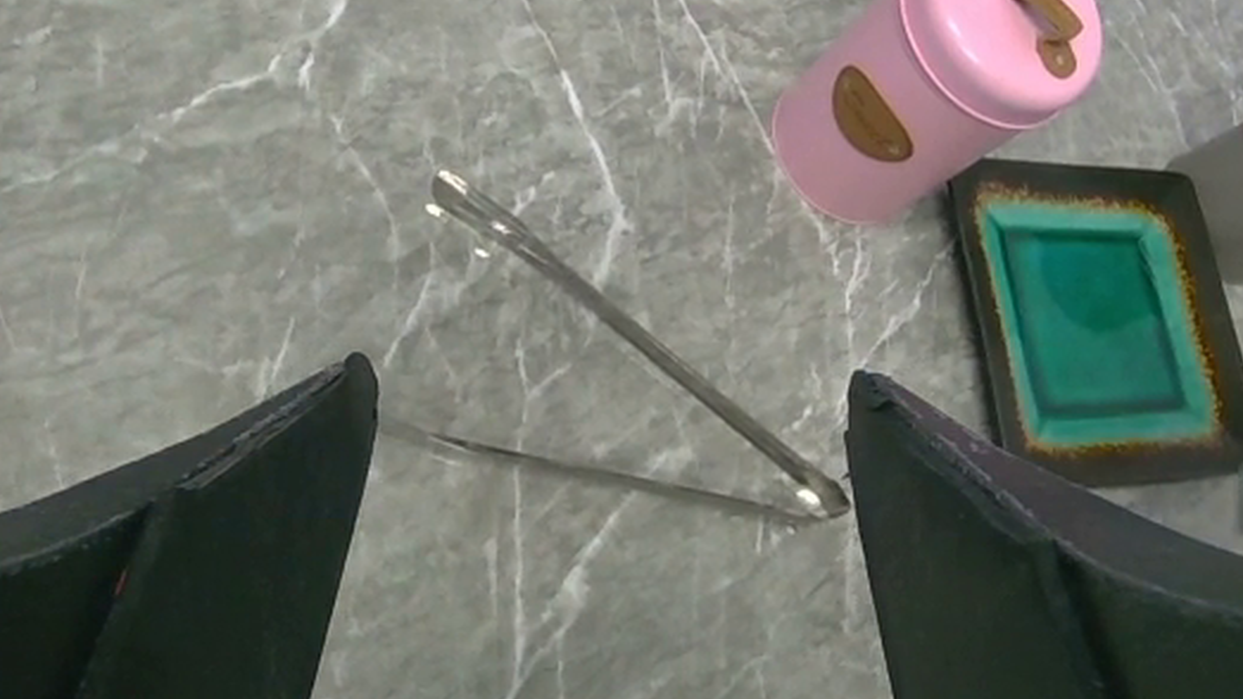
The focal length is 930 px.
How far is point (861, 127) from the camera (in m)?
0.49
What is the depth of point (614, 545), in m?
0.46
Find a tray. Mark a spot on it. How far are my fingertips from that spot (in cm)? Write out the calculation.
Where the fingertips would meet: pixel (608, 387), depth ~ 14.9 cm
Tray: pixel (1073, 191), depth ~ 61.6 cm
Forward = object depth - fingertip depth = 61.6 - 14.9 = 46.7 cm
Right of the fingertips ~ 29.0 cm
Down from the fingertips ~ -7.5 cm
Total distance = sqrt(forward**2 + right**2 + down**2) = sqrt(46.7**2 + 29.0**2 + (-7.5)**2) = 55.5 cm
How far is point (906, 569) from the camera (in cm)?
11.6
